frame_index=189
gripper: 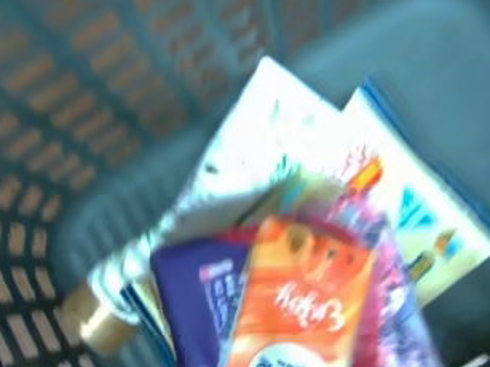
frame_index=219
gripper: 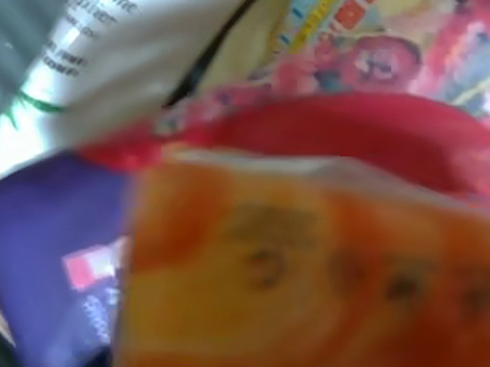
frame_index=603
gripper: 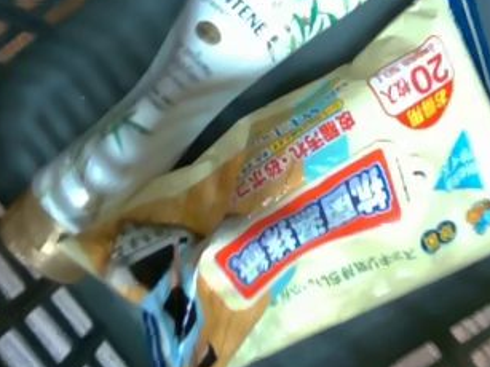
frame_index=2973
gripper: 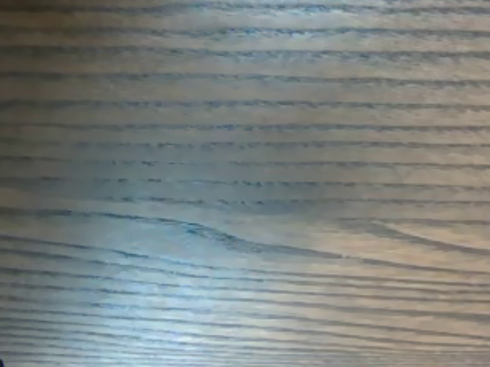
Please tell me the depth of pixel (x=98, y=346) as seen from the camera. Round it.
0.19 m
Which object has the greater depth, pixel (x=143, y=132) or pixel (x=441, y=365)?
pixel (x=441, y=365)
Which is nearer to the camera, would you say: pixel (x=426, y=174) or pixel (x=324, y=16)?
pixel (x=324, y=16)
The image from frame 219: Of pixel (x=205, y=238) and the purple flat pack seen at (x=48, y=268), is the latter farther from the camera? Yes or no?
yes
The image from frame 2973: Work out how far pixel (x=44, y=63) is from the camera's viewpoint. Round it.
0.14 m
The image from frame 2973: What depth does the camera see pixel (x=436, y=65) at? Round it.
0.16 m
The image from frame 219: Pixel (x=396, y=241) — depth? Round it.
0.06 m
